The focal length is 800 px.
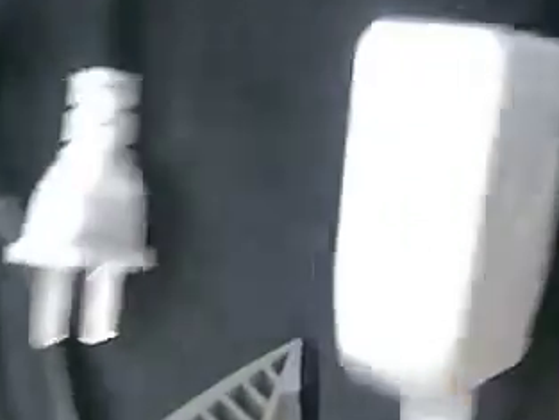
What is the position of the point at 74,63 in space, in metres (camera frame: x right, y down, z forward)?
(-0.054, -0.039, 0.227)

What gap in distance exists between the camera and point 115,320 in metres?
0.231

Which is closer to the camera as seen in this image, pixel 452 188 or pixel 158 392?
pixel 452 188

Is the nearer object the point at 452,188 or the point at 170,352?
the point at 452,188

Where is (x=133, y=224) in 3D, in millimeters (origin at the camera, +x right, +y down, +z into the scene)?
(-38, 4, 219)

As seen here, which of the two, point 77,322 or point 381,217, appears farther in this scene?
point 77,322

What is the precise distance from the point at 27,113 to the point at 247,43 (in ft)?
0.266

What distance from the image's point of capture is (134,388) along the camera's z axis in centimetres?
23.1

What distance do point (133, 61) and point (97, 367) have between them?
0.088 metres

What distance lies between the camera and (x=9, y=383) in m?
0.262

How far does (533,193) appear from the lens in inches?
5.32

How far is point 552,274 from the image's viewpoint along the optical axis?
160mm

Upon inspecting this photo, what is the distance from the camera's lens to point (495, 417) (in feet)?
0.563

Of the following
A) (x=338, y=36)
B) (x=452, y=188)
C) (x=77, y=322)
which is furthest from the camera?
(x=77, y=322)

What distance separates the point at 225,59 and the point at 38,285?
93mm

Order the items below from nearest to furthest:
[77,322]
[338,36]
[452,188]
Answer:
[452,188] → [338,36] → [77,322]

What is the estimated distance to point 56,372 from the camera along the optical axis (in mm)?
249

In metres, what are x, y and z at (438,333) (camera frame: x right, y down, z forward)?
(0.026, 0.020, 0.129)

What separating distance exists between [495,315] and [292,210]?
0.222 ft

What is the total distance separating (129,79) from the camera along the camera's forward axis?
21.5 cm

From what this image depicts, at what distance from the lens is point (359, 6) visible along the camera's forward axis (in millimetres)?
176

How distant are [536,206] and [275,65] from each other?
0.247ft

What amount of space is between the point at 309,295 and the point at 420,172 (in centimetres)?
7.0
